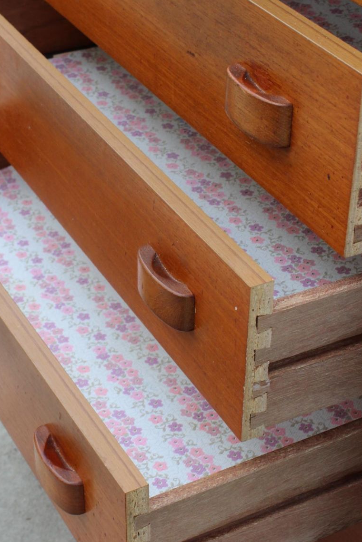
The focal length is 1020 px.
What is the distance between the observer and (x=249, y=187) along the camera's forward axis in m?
1.01

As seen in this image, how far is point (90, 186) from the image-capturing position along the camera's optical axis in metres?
0.93

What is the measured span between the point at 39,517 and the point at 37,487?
55 millimetres

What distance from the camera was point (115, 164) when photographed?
2.85 feet

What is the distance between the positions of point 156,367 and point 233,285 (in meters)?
0.30

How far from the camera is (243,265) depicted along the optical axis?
73 centimetres

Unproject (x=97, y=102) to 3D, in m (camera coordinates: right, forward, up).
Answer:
(-0.09, 1.15, 0.19)

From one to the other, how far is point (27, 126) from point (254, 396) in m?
0.42

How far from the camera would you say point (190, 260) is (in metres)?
0.79

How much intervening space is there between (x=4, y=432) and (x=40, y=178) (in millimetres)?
538

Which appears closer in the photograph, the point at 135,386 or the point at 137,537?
the point at 137,537

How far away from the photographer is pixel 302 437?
3.07ft

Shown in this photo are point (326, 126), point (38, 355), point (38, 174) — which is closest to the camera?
point (326, 126)

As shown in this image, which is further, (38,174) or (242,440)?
(38,174)

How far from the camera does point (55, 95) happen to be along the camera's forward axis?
95 cm

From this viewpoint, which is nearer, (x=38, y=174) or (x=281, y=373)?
(x=281, y=373)

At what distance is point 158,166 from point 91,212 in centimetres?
9

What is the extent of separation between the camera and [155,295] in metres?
0.82

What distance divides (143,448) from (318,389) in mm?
196

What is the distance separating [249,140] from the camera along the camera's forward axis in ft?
2.67

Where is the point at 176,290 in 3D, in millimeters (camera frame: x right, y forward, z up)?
(-3, 797, -15)

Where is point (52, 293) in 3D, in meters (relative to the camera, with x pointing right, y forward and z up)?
(-0.14, 1.11, -0.03)

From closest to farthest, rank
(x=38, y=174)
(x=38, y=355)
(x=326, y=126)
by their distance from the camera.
1. (x=326, y=126)
2. (x=38, y=355)
3. (x=38, y=174)
